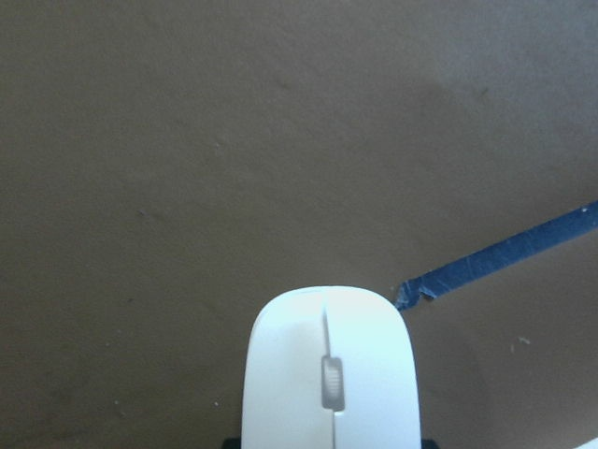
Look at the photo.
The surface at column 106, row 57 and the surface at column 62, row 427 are 5 in apart.
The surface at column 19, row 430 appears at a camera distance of 6 in.
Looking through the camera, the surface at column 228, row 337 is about 6 in away.
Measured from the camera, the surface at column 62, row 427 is 6 in away.
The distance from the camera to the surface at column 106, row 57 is 6 in.
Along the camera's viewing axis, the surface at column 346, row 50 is 7 in out.
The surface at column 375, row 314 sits 6 in from the camera.
